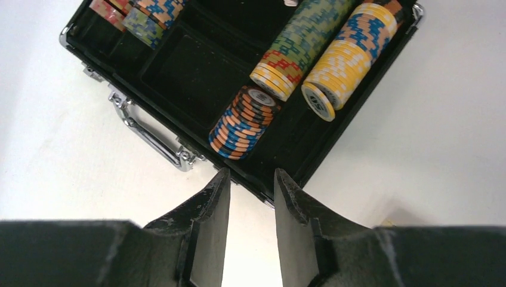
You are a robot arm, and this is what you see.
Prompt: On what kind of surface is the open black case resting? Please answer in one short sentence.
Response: The case is resting on a plain white surface.

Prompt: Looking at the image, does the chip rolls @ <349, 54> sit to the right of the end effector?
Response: Yes

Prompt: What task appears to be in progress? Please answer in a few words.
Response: Arranging poker chips in a case.

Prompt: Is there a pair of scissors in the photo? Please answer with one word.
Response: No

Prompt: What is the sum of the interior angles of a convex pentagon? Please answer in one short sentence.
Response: The interior angles of a convex pentagon sum to 540 degrees.

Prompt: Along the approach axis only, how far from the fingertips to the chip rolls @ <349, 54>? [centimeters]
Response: 10.3

